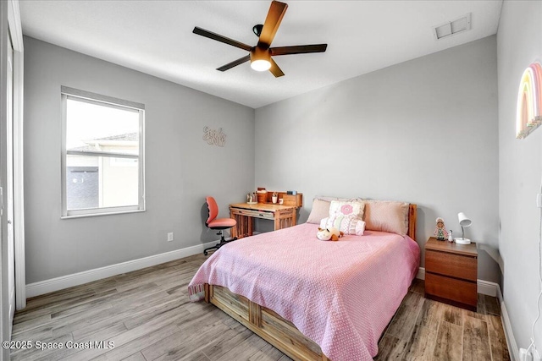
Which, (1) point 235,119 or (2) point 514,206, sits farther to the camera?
(1) point 235,119

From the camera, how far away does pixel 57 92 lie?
102 inches

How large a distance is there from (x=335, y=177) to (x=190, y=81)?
2.69 m

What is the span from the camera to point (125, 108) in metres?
3.17

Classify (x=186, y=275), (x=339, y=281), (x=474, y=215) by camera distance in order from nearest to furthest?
(x=339, y=281)
(x=474, y=215)
(x=186, y=275)

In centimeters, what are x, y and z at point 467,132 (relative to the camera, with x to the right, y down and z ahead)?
(216, -53, 257)

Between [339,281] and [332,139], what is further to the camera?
[332,139]

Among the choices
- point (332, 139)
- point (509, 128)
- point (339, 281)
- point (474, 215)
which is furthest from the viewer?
point (332, 139)

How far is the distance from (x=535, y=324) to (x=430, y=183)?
1.91 m

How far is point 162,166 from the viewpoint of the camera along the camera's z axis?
3.46 meters

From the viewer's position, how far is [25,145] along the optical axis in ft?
7.91

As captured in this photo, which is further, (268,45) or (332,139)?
(332,139)

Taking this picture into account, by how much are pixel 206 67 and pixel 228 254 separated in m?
2.42

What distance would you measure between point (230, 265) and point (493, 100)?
10.3 feet

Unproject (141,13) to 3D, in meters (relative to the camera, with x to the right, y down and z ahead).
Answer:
(-1.17, -1.51, 2.10)

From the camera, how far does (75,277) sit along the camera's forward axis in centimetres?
269

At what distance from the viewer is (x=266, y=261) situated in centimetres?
188

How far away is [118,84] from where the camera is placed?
3.05m

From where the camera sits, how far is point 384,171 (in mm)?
3162

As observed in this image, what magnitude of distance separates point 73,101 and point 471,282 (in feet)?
15.2

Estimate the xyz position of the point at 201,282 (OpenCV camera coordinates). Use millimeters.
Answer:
(-686, 1005, 2291)

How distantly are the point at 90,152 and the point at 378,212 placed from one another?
364cm

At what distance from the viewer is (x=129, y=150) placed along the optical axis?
3.22 m
